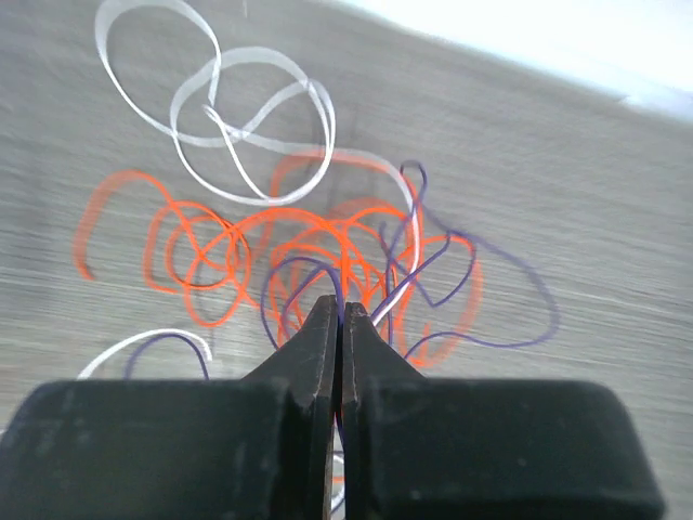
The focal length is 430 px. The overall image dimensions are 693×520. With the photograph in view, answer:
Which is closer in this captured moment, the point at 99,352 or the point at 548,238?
the point at 99,352

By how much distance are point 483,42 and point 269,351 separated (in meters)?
0.26

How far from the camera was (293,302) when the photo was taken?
0.27 meters

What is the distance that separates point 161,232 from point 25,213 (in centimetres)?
7.3

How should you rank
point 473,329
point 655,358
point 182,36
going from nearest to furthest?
point 182,36, point 473,329, point 655,358

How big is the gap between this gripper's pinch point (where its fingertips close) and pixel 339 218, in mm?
134

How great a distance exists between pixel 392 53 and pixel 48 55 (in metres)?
0.20

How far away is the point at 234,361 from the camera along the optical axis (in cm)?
26.8

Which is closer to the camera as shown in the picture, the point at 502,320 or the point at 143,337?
the point at 143,337

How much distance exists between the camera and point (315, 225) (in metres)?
0.27

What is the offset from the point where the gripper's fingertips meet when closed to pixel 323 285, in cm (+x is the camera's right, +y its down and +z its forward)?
(-1.3, -0.1, 12.7)

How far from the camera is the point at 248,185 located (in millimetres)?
262

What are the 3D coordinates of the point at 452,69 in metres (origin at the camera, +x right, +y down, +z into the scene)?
(0.070, -0.128, 0.285)

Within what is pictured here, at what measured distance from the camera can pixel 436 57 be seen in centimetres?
28.2

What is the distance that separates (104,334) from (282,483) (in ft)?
0.82

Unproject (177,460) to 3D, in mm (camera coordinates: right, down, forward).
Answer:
(-12, 15, 30)

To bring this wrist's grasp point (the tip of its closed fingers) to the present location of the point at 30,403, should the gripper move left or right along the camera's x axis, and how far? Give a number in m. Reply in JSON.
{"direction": "left", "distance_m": 0.022}

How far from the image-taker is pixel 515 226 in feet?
1.00

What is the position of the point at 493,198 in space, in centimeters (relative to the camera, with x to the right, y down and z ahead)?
(10.2, -4.3, 29.8)

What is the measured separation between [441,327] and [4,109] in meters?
0.29

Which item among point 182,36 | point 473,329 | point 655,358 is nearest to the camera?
point 182,36

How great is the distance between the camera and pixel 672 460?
34.9cm

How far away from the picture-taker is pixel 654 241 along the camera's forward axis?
33.1 cm

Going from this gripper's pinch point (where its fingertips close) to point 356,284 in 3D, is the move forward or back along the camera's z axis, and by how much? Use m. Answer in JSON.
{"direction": "forward", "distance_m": 0.132}

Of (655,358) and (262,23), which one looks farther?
(655,358)

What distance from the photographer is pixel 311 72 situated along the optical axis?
0.871 feet

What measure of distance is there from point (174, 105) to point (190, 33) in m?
0.04
